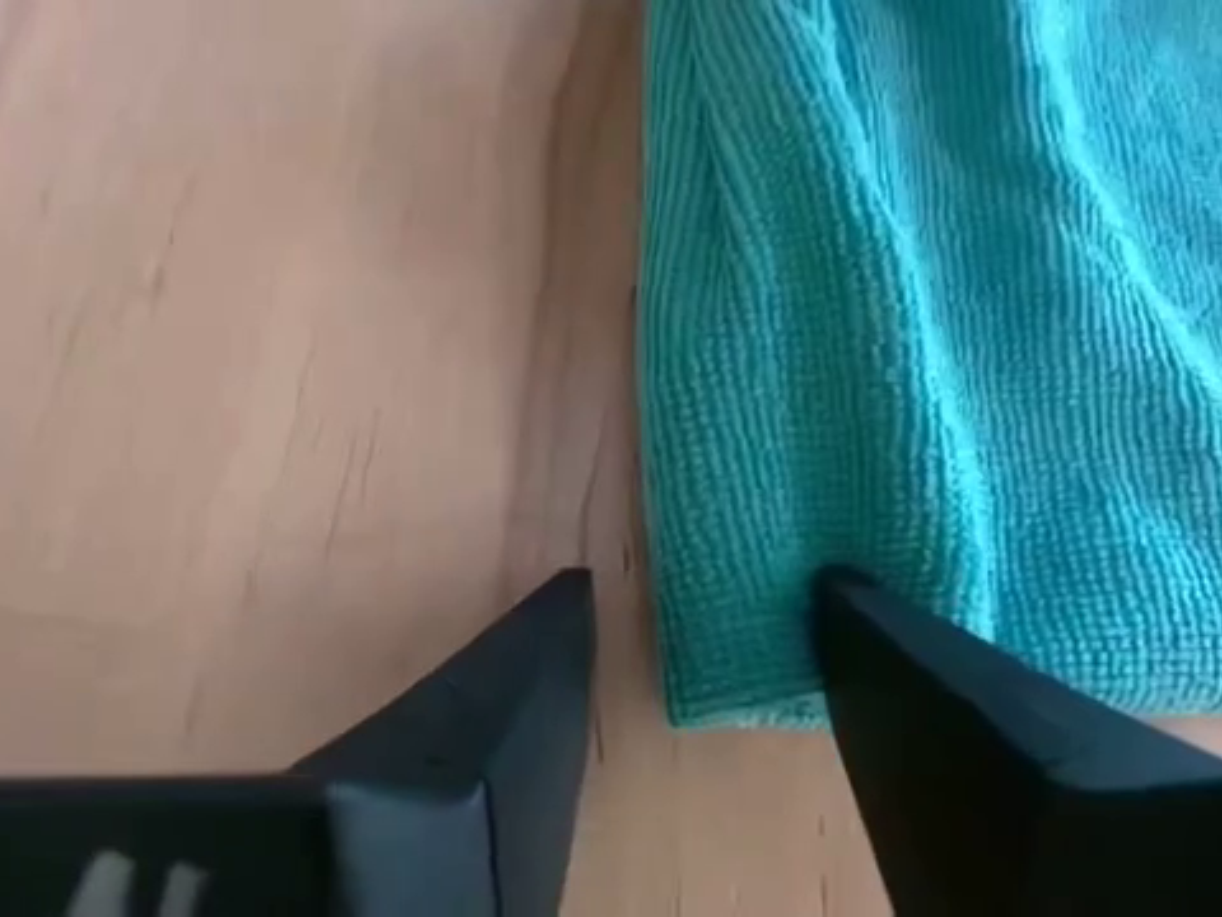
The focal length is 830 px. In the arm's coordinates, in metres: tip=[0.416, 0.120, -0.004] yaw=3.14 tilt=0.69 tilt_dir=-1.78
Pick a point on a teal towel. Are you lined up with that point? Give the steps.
Teal towel: at (1037, 357)
Going straight down, the gripper lands at: (706, 604)
Gap right in the image ≈ 0.049 m
Gap up in the image ≈ 0.036 m
Image right, in the arm's axes = (cos(yaw), sin(yaw)) = (cos(3.14), sin(3.14)) = (-1.000, 0.002)
Image up, in the arm's axes = (-sin(yaw), cos(yaw)) = (-0.002, -1.000)
Move = gap right · image right + gap up · image up = 0.049 · (-1.000, 0.002) + 0.036 · (-0.002, -1.000) = (-0.049, -0.036) m
New position = tip + move = (0.416, 0.120) + (-0.049, -0.036) = (0.367, 0.084) m
Length of the move = √((-0.049)² + (-0.036)²) = 0.061 m
Lined up (within 0.02 m)? 0.061 ≥ 0.02, so no
